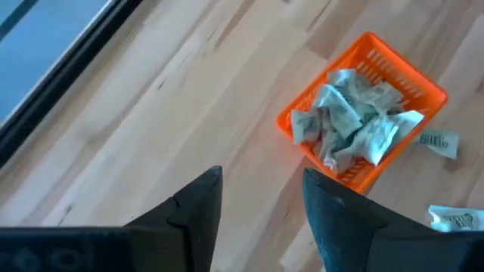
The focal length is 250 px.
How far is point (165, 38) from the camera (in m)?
0.347
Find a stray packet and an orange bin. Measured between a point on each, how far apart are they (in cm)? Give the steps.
Stray packet: at (305, 119), depth ≈ 25.9 cm
Orange bin: at (370, 57), depth ≈ 28.8 cm
Offset in the image plane ≈ 11.5 cm
Depth offset = 28.8 - 25.9 = 2.9 cm
Distance = sqrt(offset in the image plane^2 + depth offset^2) = sqrt(11.5^2 + 2.9^2) = 11.9 cm
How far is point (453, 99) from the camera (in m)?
0.307
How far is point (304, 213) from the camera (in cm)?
29.4
